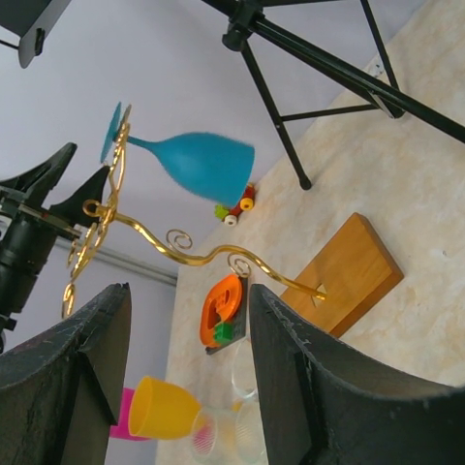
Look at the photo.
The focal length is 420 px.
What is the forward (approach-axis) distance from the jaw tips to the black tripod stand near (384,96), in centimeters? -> 29.2 centimeters.
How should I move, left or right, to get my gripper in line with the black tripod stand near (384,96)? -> Right.
